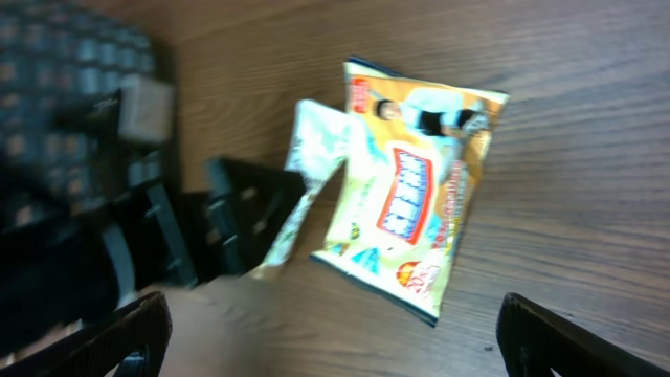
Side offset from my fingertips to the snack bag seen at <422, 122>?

Right: 0.07 metres.

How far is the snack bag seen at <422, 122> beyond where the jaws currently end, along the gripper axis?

0.19 metres.

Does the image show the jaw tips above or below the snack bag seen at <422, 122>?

Below.

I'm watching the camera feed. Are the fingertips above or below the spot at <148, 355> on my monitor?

Above.

